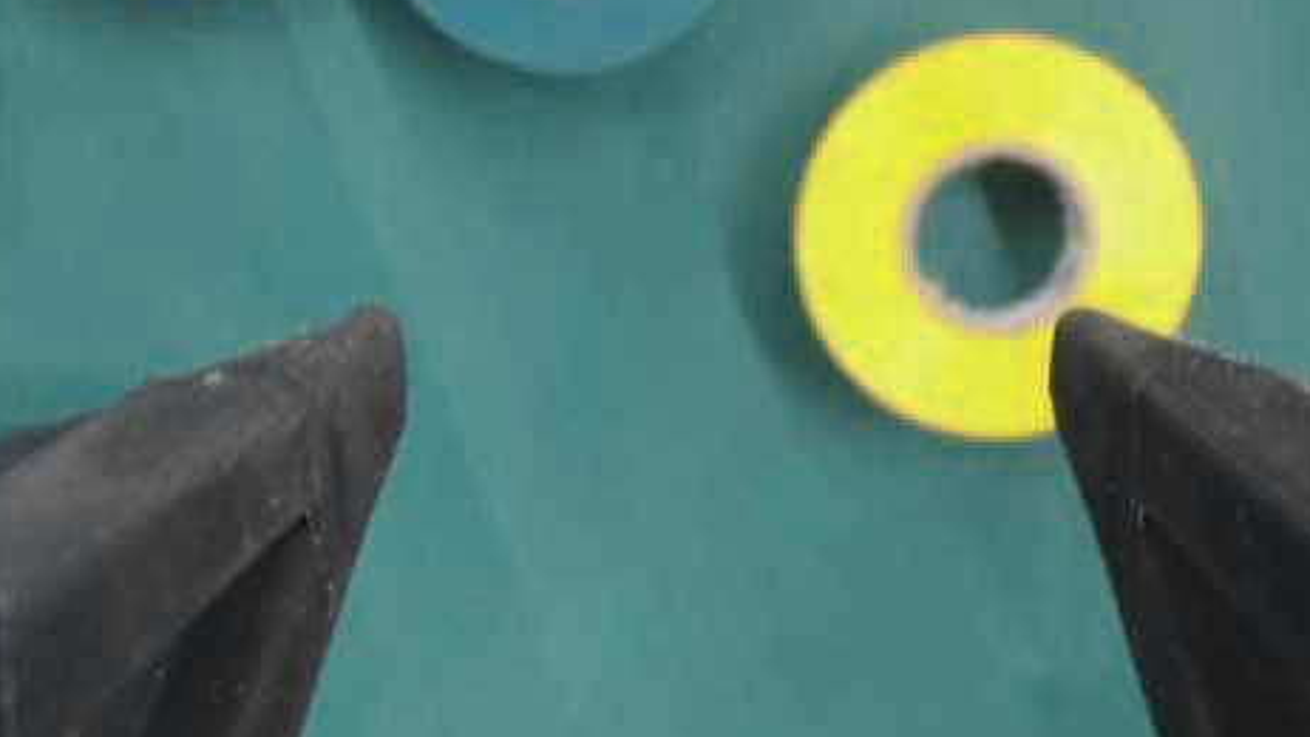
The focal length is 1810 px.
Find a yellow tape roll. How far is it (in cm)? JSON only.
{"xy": [979, 97], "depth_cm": 33.0}
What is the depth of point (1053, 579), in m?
0.358
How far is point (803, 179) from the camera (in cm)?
34.9
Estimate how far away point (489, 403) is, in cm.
35.5
